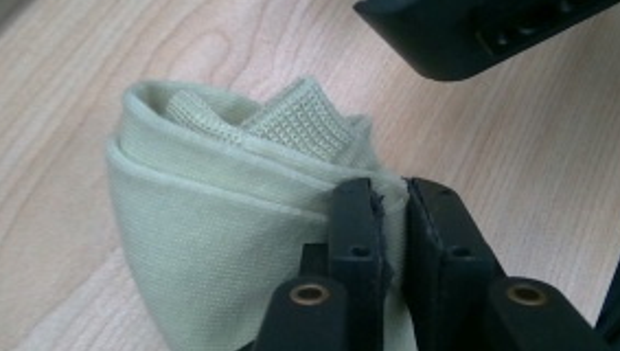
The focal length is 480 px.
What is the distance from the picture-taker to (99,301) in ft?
0.366

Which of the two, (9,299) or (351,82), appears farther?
(351,82)

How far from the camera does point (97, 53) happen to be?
0.128 m

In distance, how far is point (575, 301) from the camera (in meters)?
0.127

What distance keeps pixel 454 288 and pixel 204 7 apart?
106 millimetres

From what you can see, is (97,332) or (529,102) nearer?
(97,332)

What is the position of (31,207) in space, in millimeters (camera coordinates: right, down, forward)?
(-65, 8, 116)

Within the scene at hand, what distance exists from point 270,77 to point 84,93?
47mm

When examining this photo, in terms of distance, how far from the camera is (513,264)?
5.04 inches

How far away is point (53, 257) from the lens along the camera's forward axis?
0.113 metres

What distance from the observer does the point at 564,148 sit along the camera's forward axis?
14.1 cm

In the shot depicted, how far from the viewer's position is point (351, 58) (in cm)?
13.9

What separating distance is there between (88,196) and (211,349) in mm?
57

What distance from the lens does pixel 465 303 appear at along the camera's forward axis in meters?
0.068

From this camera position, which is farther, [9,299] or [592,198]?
[592,198]

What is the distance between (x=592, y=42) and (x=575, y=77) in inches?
0.64

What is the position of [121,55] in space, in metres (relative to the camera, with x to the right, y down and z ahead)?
(-0.049, -0.031, 0.129)
